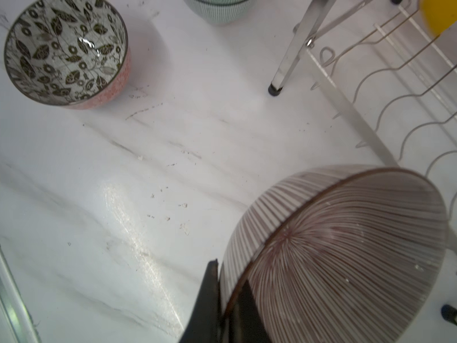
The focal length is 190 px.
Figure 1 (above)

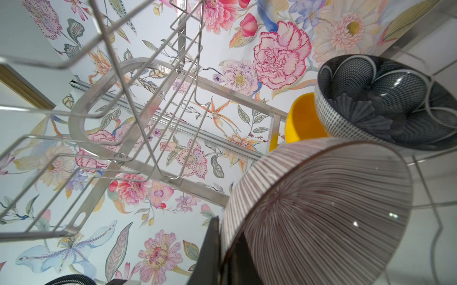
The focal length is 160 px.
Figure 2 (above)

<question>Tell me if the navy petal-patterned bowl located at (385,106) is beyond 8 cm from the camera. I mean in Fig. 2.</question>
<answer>yes</answer>
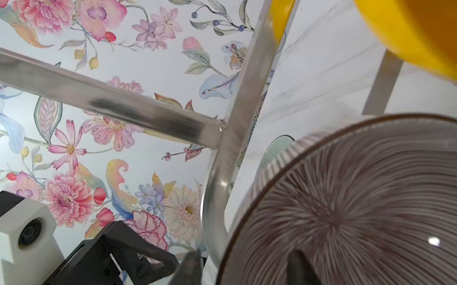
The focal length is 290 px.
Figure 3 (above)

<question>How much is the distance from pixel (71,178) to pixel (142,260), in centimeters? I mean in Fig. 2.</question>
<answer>38.5 cm</answer>
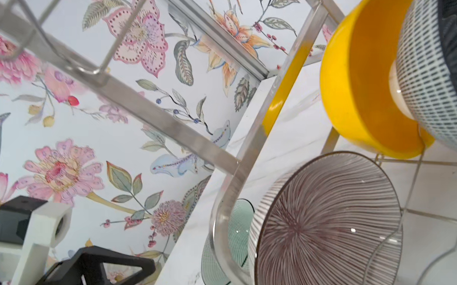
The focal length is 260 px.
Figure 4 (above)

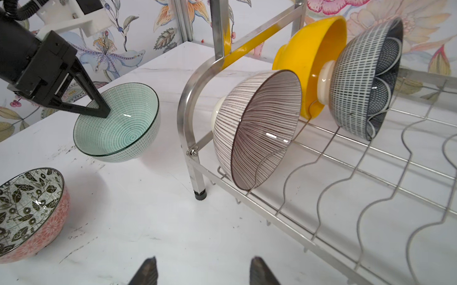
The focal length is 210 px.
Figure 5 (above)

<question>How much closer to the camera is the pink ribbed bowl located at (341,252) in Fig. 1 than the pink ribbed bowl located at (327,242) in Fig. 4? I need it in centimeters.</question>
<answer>6.1 cm</answer>
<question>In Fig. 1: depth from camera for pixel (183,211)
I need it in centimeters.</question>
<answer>22.2 cm</answer>
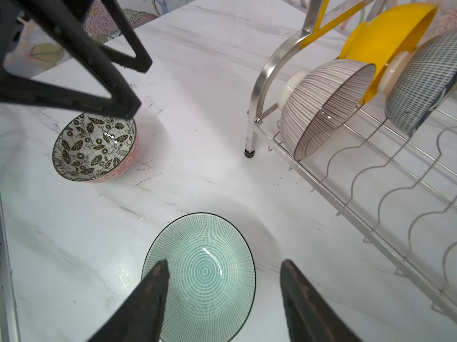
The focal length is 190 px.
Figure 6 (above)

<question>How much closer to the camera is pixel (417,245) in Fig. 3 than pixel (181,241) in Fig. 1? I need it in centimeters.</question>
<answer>9.3 cm</answer>
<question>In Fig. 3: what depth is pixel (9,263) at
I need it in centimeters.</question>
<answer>23.0 cm</answer>
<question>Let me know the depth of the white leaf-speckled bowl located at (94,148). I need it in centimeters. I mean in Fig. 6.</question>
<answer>30.5 cm</answer>
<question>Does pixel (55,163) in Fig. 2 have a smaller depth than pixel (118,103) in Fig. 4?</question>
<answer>no</answer>
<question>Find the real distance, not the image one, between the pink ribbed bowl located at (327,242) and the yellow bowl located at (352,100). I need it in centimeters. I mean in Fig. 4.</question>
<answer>10.3 cm</answer>
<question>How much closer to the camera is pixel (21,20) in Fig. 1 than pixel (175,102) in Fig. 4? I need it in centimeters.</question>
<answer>49.8 cm</answer>
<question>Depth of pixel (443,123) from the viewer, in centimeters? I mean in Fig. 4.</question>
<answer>11.6 cm</answer>
